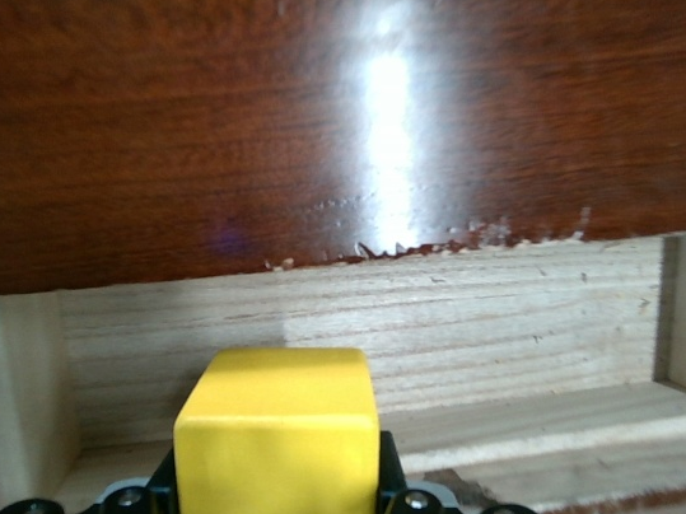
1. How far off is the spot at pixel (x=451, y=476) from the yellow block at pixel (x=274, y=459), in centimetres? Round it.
Approximately 11cm.
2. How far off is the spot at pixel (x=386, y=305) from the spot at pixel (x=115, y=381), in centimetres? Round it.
Approximately 13cm.
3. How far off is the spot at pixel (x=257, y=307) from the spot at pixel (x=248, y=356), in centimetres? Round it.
Approximately 7cm.
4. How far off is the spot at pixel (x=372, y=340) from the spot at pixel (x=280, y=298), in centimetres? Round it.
Approximately 5cm.
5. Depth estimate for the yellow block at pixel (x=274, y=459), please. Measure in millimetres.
Its depth is about 115mm.
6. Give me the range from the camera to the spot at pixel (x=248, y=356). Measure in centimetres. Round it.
15cm.
